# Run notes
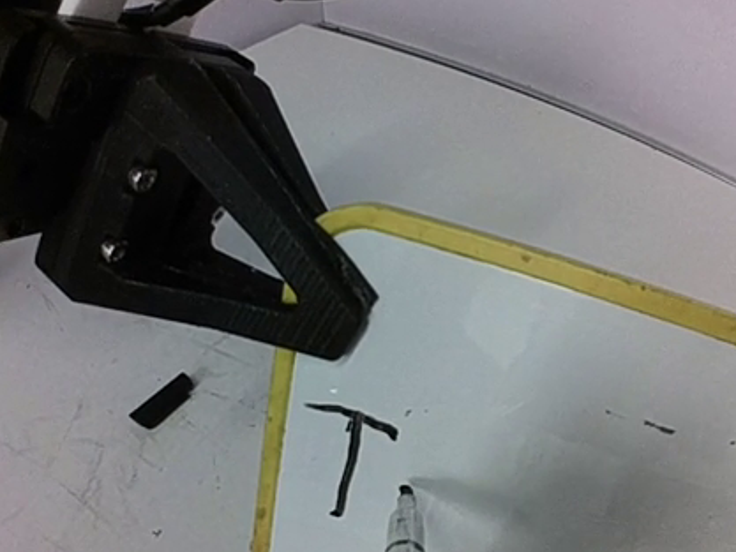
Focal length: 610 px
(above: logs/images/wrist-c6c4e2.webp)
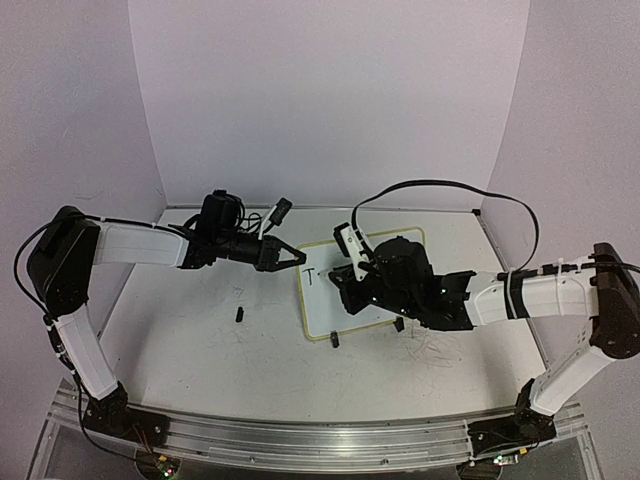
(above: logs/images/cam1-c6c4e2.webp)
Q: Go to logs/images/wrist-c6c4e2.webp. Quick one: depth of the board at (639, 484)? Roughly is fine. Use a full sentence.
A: The picture puts the board at (639, 484) at a depth of 0.12 m.
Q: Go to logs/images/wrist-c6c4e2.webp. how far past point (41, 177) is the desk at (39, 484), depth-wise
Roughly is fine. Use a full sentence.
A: How much farther the desk at (39, 484) is than point (41, 177) from the camera: 0.18 m.
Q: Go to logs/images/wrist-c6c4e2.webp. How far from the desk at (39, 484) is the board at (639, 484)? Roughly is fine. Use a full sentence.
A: The Euclidean distance from the board at (639, 484) to the desk at (39, 484) measures 0.33 m.
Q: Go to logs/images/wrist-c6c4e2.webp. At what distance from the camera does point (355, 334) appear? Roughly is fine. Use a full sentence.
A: The distance from the camera to point (355, 334) is 0.14 m.
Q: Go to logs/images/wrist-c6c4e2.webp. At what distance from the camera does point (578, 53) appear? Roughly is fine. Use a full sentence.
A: Looking through the camera, point (578, 53) is about 0.56 m away.
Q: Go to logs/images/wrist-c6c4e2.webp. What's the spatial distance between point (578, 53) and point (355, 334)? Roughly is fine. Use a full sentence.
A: The real-world distance between point (578, 53) and point (355, 334) is approximately 0.53 m.
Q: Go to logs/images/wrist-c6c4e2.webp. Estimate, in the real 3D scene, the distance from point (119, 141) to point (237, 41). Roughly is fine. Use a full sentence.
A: Going straight from point (119, 141) to point (237, 41) covers 0.66 m.
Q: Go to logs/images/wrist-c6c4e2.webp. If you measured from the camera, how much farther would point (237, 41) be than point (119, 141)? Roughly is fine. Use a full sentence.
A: From the viewpoint, point (237, 41) is farther than point (119, 141) by approximately 0.60 m.
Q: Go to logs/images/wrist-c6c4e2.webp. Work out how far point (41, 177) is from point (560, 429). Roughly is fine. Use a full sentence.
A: Measured point to point, point (41, 177) and point (560, 429) are 0.14 m apart.
